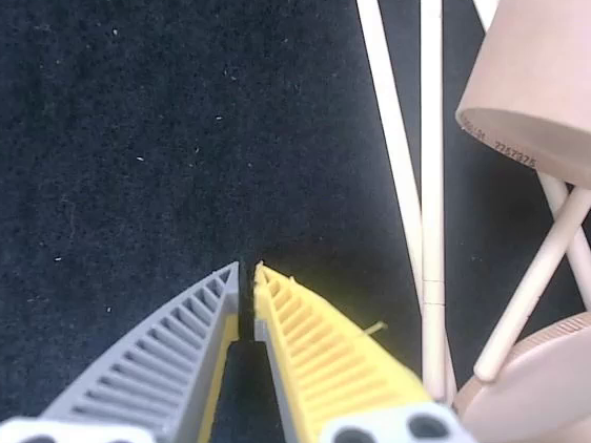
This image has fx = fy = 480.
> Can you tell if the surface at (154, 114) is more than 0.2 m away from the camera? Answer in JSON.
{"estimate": false}
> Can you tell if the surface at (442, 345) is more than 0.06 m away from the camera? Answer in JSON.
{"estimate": true}
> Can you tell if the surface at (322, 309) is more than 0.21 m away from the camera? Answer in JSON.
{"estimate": false}
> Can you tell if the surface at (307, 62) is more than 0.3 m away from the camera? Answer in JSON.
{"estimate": false}
